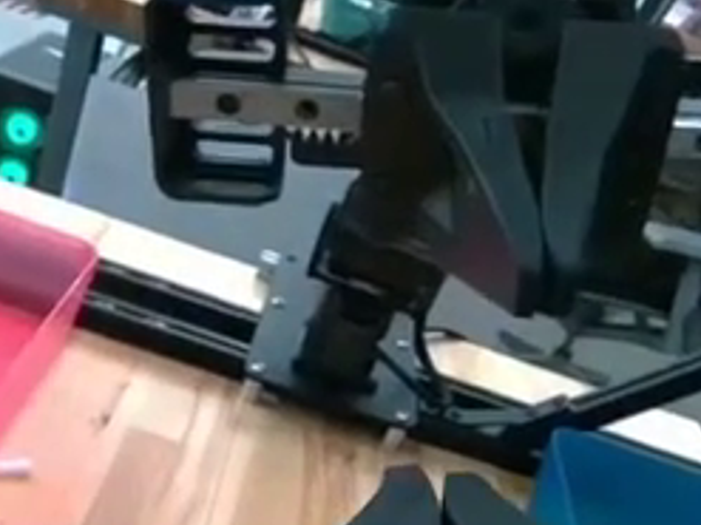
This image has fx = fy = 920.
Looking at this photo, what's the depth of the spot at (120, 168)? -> About 158.9 centimetres.
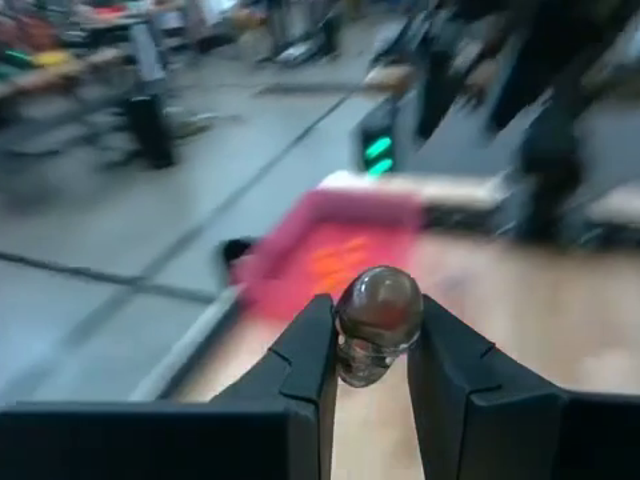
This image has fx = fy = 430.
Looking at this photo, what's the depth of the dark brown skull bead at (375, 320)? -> About 8.1 centimetres.
